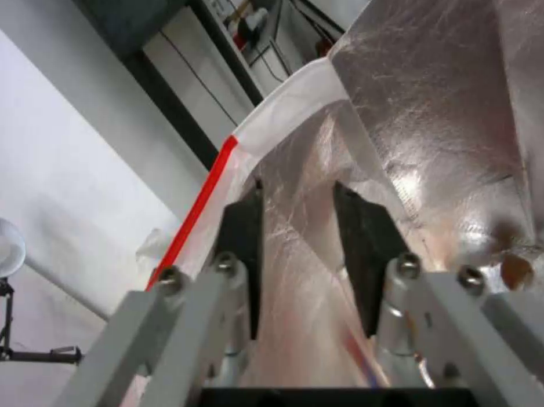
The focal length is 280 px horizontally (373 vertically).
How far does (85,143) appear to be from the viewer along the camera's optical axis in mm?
688

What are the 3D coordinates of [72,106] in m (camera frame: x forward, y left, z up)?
(0.639, 0.452, 0.164)

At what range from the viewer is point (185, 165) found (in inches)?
34.89

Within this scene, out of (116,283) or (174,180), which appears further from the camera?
(116,283)

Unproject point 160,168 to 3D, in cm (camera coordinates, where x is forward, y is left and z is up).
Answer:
(80.2, 31.6, 7.5)

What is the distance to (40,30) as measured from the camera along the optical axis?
629 mm

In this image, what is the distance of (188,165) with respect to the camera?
897 millimetres

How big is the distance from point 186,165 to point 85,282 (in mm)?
491

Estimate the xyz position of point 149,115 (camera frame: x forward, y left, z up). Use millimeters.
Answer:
(815, 353, 191)

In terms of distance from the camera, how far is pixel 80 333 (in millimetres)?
1022

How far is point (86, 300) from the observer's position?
40.88 inches

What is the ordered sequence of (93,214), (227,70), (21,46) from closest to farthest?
(21,46) < (93,214) < (227,70)

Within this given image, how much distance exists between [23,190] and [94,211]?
0.615ft

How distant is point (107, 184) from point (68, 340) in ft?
1.85

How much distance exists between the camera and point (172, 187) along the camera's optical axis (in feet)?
2.69

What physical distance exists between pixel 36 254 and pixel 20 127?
0.40 m

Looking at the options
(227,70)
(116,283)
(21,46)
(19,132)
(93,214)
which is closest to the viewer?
(21,46)

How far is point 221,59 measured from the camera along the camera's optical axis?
1264 millimetres

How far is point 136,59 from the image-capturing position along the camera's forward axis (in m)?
0.70

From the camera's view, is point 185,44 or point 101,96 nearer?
point 101,96

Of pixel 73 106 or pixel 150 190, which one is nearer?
pixel 73 106

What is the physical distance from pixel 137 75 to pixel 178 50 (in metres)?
0.33

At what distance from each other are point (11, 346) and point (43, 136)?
0.60m
